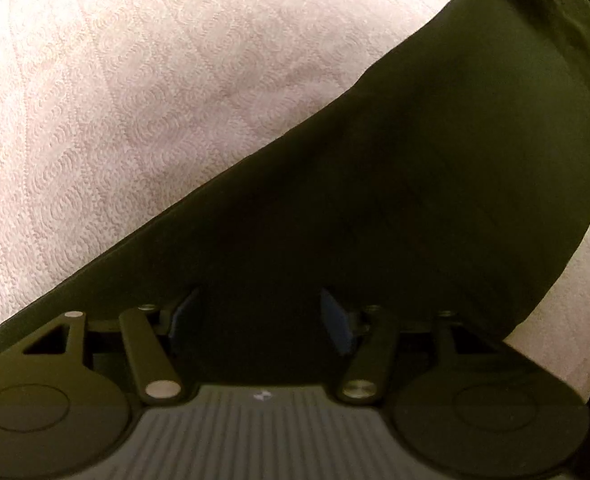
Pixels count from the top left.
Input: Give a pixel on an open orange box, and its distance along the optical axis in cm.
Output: I can't spot any open orange box.
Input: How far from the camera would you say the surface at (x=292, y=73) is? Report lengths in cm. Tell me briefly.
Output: The distance between the lens and the surface at (x=292, y=73) is 18.6 cm.
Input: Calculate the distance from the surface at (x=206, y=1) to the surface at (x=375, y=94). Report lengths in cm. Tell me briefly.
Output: Between the surface at (x=206, y=1) and the surface at (x=375, y=94), the distance is 13.9 cm.
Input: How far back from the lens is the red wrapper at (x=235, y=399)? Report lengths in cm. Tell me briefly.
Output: I don't see any red wrapper in this image.
